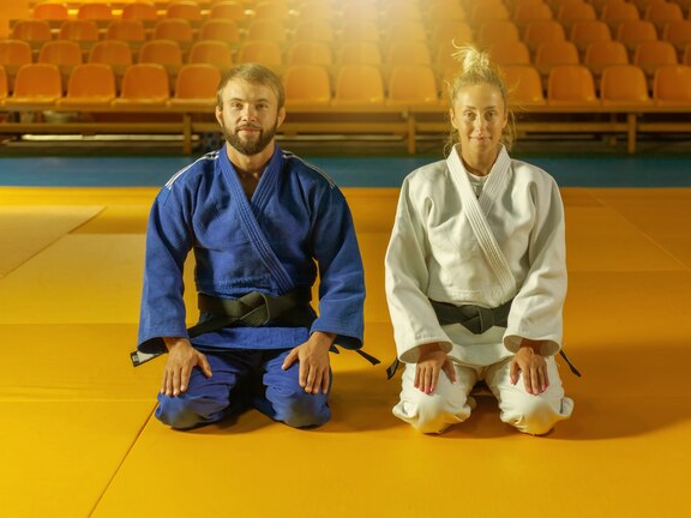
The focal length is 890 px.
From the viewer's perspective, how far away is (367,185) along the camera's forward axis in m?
7.98

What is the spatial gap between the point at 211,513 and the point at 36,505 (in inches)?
18.5

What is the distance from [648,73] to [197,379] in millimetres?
8924

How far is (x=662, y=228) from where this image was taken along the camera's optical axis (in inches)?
224

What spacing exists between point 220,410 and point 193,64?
7.90m

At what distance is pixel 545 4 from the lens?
11.9m

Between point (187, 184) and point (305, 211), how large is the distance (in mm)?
407

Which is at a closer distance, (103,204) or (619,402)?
(619,402)

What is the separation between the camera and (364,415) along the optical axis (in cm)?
298

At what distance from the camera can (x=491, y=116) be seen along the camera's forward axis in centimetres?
289

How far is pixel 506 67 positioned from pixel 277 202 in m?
7.58

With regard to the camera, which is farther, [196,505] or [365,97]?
[365,97]

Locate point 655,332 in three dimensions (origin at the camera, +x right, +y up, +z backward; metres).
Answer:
(1.31, -0.31, -3.77)

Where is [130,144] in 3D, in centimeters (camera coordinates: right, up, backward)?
(-256, 136, -1062)

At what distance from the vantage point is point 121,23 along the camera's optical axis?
11688 millimetres

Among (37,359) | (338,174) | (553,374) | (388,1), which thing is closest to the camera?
(553,374)

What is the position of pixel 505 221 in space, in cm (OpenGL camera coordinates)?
(52, 12, -290)

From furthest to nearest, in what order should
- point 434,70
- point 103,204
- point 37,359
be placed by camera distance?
point 434,70, point 103,204, point 37,359

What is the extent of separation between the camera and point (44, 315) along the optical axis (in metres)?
4.02

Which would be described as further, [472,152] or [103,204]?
[103,204]

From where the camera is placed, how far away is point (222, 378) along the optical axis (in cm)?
291

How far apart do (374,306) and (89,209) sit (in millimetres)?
2993

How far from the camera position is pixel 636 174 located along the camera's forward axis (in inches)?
333
